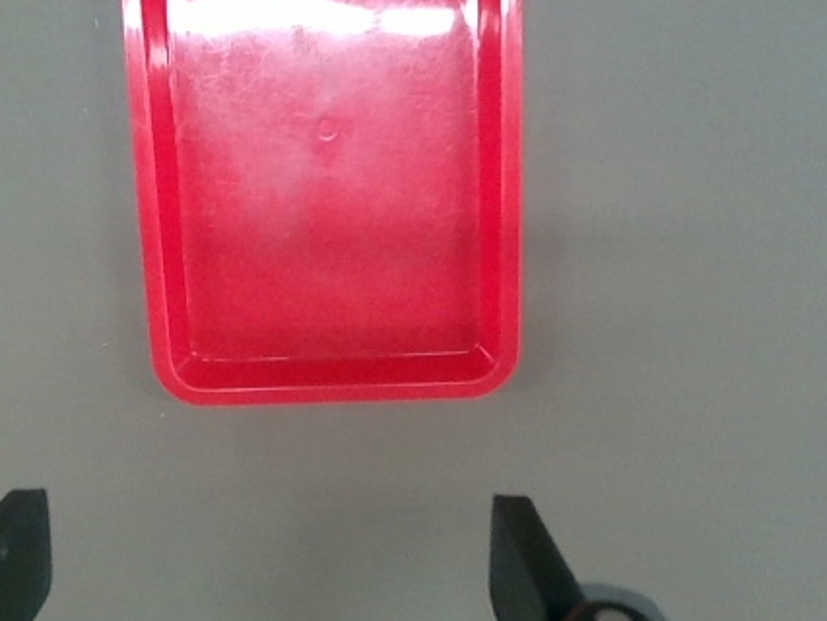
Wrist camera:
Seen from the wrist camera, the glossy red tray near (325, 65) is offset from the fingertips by 1.3 centimetres to the right.
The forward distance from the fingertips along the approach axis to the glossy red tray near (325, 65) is 38.5 centimetres.
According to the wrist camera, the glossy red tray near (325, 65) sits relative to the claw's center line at 13.8 centimetres up.
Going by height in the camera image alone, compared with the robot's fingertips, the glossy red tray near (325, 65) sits higher.
